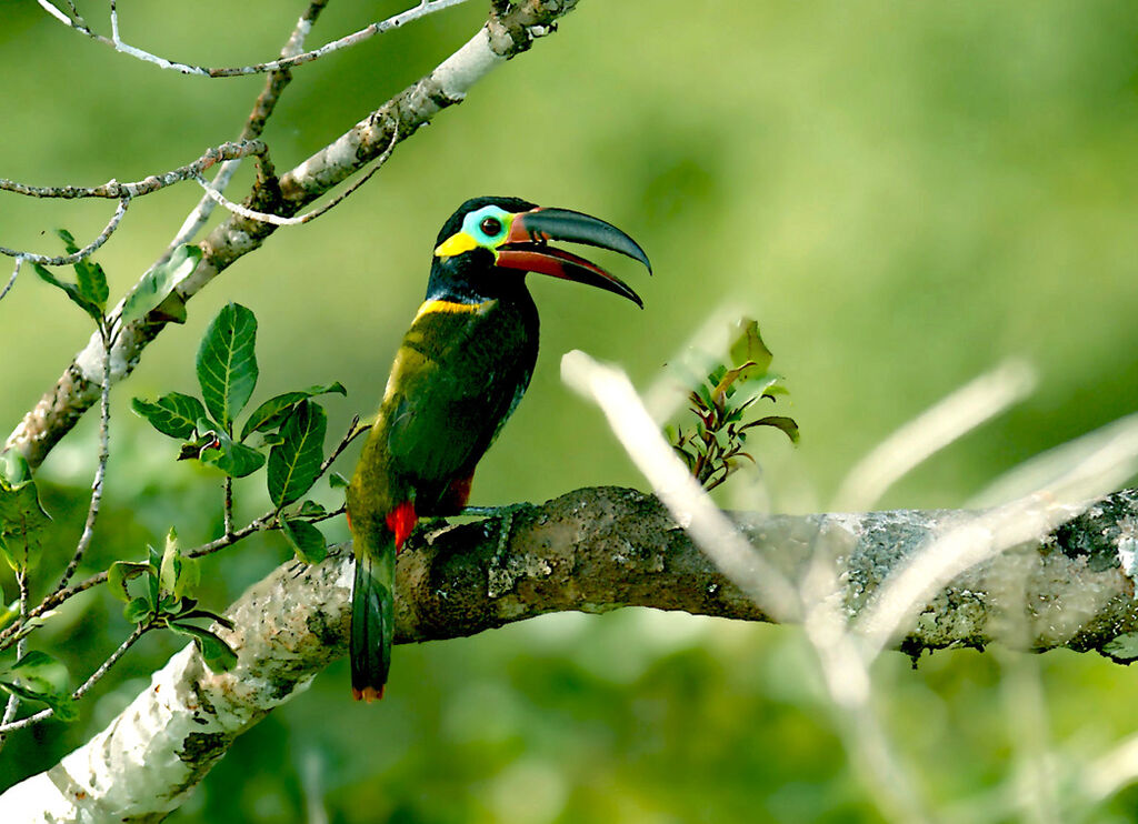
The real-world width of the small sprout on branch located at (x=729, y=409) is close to 54 mm.
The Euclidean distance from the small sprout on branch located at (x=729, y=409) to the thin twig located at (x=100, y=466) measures 289 mm.
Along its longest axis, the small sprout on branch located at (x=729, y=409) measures 78 mm.
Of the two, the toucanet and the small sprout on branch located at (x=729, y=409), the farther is the toucanet.
